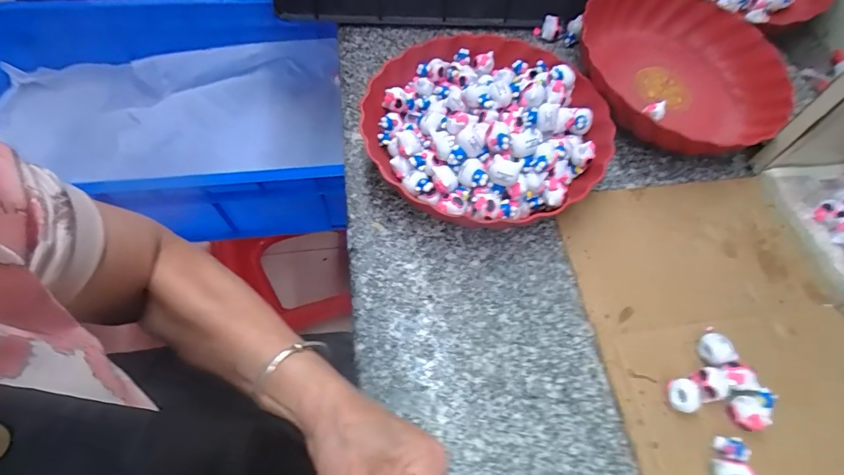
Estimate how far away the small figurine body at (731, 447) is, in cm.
32.0
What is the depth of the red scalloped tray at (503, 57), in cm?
43.0
